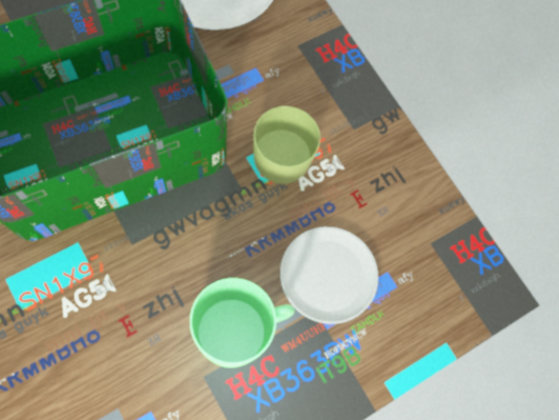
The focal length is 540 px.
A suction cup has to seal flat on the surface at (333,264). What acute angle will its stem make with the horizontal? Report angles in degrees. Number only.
90
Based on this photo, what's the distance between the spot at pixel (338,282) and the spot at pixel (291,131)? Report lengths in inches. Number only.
9.1
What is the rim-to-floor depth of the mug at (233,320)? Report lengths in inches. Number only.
4.4
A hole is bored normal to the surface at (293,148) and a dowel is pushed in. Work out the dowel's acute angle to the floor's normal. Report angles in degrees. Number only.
0
